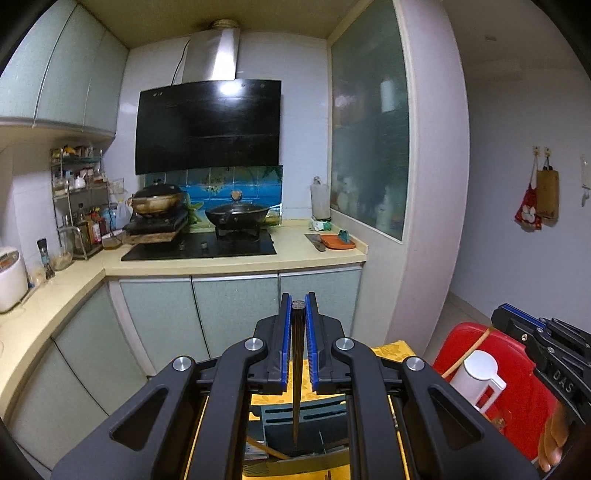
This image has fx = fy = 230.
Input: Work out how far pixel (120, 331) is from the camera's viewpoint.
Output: It's about 82.2 centimeters away.
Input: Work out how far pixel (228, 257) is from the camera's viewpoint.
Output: It's about 93.0 centimeters away.
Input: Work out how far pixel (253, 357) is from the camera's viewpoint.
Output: It's about 6.8 centimeters away.
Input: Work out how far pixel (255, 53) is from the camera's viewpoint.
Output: It's about 106.4 centimeters away.
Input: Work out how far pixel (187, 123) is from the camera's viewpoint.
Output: It's about 101.6 centimeters away.
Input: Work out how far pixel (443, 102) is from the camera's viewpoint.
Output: It's about 56.9 centimeters away.
